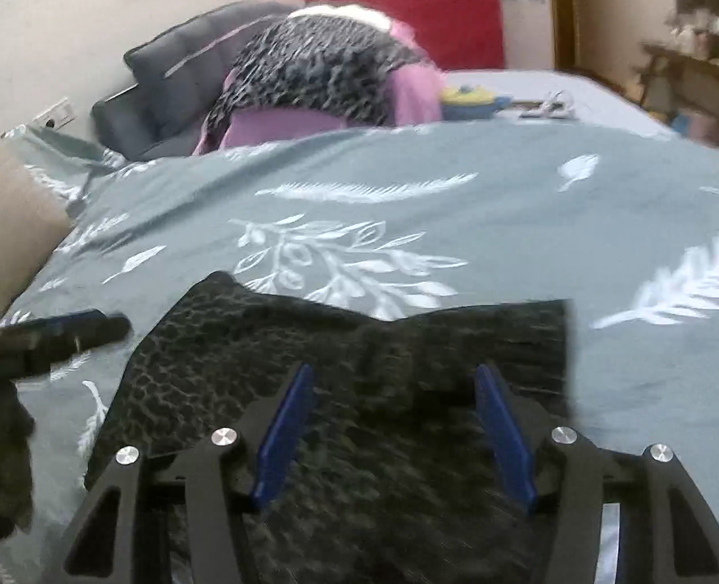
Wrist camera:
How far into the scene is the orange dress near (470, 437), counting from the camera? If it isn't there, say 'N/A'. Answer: N/A
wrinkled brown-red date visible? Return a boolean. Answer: False
